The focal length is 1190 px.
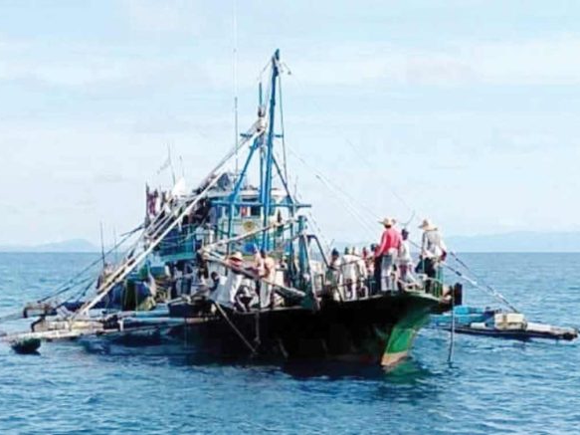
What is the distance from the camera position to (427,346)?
48.8 meters

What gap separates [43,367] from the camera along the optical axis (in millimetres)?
42865

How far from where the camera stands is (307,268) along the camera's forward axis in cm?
4179

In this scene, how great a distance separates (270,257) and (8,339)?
10658 millimetres

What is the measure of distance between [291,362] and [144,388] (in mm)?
5982

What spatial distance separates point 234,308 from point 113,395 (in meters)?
7.21

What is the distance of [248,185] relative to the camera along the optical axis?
182 ft

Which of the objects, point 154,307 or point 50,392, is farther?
point 154,307

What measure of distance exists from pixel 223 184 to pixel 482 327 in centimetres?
1434

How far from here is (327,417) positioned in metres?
32.1

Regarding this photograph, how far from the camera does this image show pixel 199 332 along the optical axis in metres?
43.8

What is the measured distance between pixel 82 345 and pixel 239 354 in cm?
950

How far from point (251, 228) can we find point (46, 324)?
986cm

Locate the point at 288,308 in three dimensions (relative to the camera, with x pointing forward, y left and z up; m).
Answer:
(40.47, 0.07, -3.07)

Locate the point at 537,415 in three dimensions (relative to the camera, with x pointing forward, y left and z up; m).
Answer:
(33.62, -6.95, -5.56)

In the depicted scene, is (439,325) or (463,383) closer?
(463,383)

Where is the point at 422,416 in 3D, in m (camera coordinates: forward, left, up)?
(32.86, -3.63, -5.47)

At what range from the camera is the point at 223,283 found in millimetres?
43005

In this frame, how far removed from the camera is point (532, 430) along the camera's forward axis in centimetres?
3142

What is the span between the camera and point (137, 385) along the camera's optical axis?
37913mm
